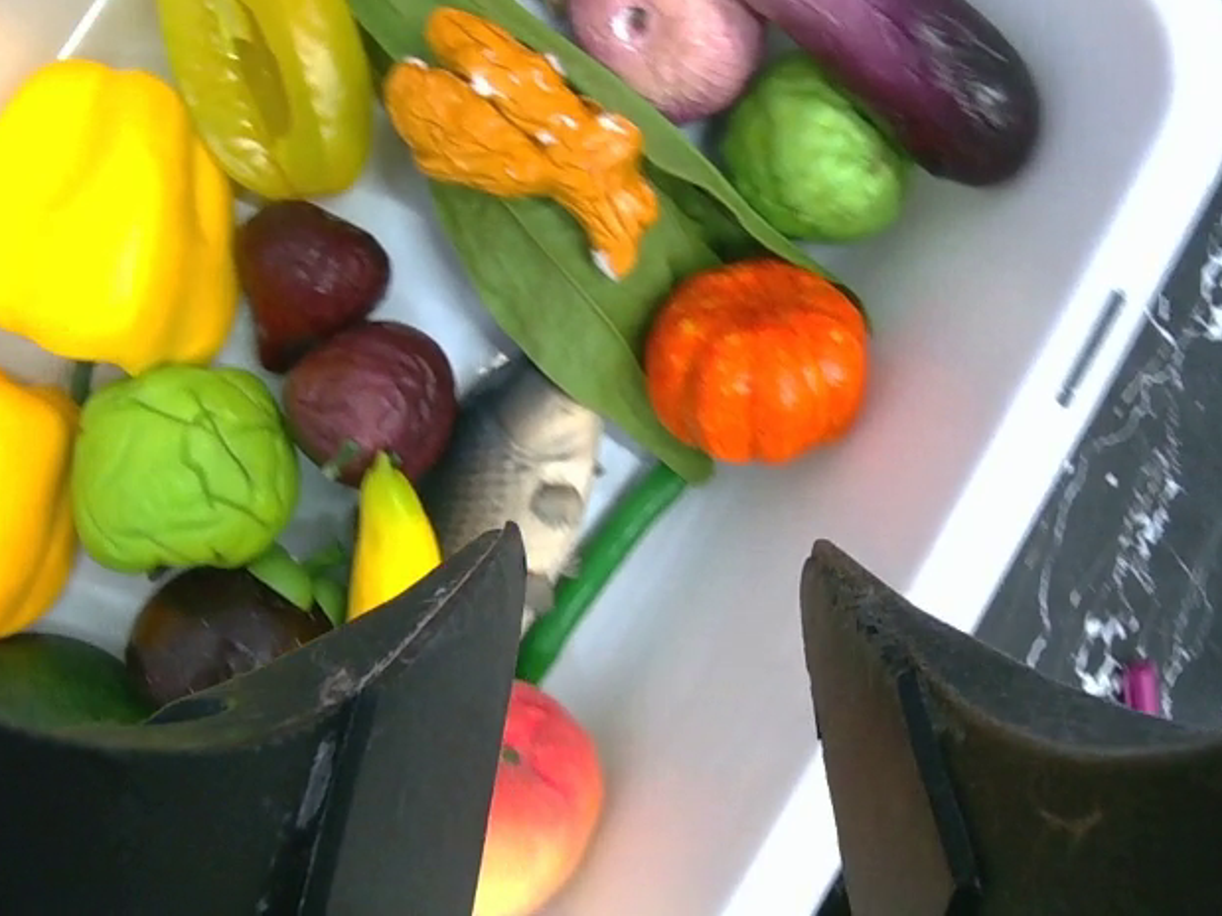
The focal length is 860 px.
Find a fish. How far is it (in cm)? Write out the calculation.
Pixel: (514, 472)
Edge pixels: (447, 451), (582, 526)
Span in pixels = sqrt((582 - 447)^2 + (526 - 451)^2) = 154 px
Real span: about 5.5 cm
Distance from the camera = focal length * real span / span in pixels = 860 * 5.5 / 154 = 30.7 cm
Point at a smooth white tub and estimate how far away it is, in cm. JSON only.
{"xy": [990, 283], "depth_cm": 26.8}
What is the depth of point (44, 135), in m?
0.239
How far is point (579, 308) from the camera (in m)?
0.287
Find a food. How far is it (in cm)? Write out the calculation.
Pixel: (83, 214)
Edge pixels: (47, 348), (166, 86)
Span in pixels = sqrt((166 - 47)^2 + (348 - 86)^2) = 288 px
Real span: about 8.5 cm
Distance from the camera = focal length * real span / span in pixels = 860 * 8.5 / 288 = 25.4 cm
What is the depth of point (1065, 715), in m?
0.074
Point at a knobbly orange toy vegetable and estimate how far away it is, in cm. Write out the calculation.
Pixel: (757, 328)
Edge pixels: (647, 355), (866, 365)
Span in pixels = sqrt((866 - 647)^2 + (365 - 355)^2) = 219 px
Real span: about 7.2 cm
Distance from the camera = focal length * real span / span in pixels = 860 * 7.2 / 219 = 28.3 cm
